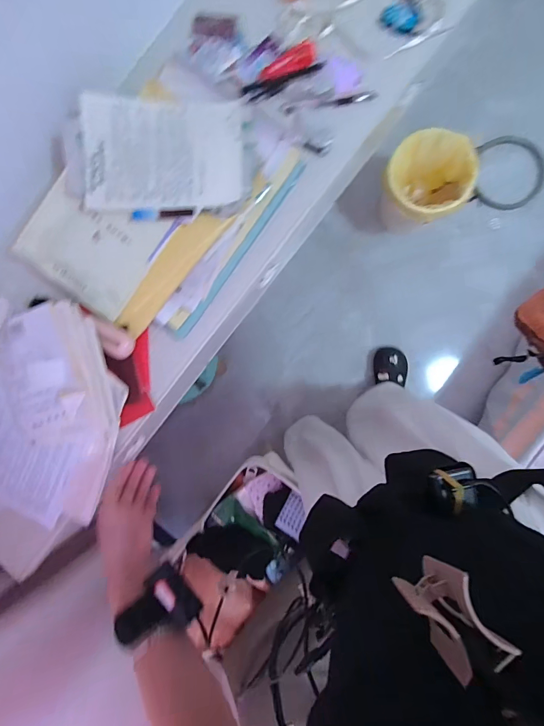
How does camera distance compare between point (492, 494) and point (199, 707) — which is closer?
point (199, 707)

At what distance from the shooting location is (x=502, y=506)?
41.8 centimetres

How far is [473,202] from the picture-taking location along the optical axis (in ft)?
4.464

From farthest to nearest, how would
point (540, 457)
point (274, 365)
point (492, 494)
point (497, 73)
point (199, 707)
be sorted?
point (497, 73), point (274, 365), point (540, 457), point (492, 494), point (199, 707)

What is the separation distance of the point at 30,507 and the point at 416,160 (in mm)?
1320

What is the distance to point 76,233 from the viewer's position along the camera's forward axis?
1.951 ft

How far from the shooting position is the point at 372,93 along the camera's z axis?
0.619m

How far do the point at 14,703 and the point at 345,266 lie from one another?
133.5 cm

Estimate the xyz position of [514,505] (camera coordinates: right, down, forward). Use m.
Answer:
(0.274, 0.162, 0.424)

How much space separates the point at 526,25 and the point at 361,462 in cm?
186.9

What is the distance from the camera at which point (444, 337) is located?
4.951 feet

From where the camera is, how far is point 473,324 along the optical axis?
1424 mm

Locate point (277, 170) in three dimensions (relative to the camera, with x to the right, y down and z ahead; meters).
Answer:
(0.009, -0.318, 0.617)

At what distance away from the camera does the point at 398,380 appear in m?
1.260

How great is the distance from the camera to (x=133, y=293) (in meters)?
0.608

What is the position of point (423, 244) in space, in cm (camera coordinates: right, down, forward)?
(57.1, -44.5, 140.7)

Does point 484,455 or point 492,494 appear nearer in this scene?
point 492,494

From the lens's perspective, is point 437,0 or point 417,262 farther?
point 417,262

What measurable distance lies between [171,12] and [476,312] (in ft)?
4.215

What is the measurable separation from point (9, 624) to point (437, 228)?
5.270 ft

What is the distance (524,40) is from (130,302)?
6.239 ft

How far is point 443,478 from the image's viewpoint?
1.406ft

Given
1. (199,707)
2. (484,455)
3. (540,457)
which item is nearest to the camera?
(199,707)
